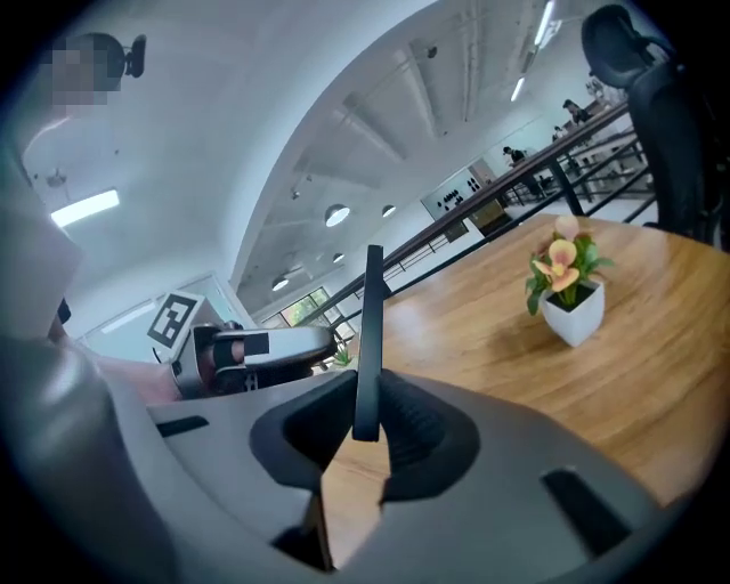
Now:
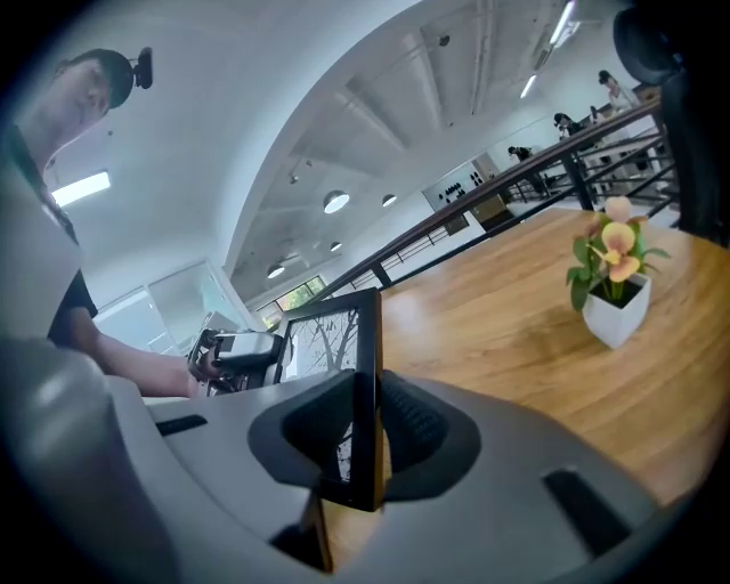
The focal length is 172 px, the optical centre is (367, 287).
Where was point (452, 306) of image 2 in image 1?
[441, 313]
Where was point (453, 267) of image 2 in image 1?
[448, 276]
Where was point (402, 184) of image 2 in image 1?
[400, 194]
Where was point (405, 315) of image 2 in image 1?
[403, 322]
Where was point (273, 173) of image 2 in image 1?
[276, 192]
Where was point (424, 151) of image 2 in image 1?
[421, 160]
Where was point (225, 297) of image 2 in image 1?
[231, 309]
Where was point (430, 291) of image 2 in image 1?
[426, 299]
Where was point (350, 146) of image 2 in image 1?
[349, 160]
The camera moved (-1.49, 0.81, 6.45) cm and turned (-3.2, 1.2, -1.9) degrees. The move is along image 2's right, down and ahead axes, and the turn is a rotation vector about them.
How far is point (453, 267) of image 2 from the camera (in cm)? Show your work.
In image 1: (448, 276)
Lens distortion: small
Without the rotation = (448, 276) rotated by (3.2, -1.2, 1.9) degrees = (444, 269)
Shift in x = 444 − 453 = -9 px, too small to triangulate
Depth ≈ 64.4 cm
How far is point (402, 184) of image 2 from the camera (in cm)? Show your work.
In image 1: (400, 194)
Lens distortion: too large to triangulate
Depth ≈ 509.5 cm
